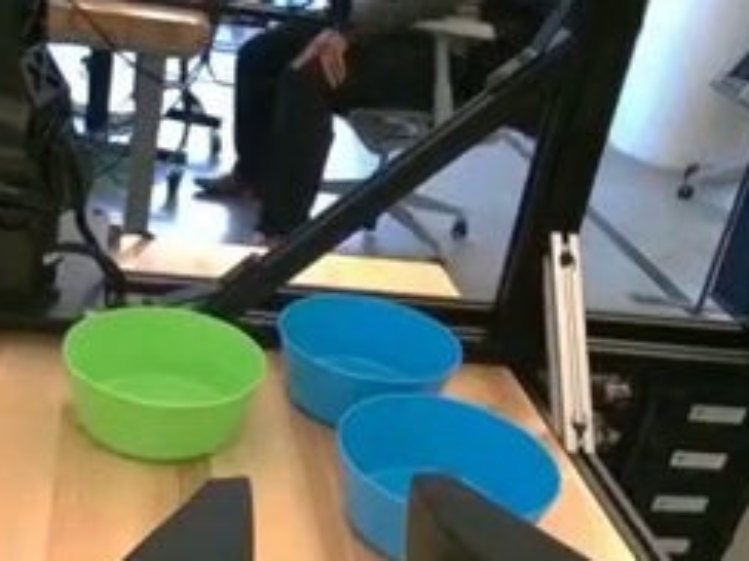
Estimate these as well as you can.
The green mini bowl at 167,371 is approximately 11 centimetres in width.
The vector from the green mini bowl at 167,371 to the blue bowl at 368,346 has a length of 14 centimetres.
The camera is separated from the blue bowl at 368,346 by 68 centimetres.
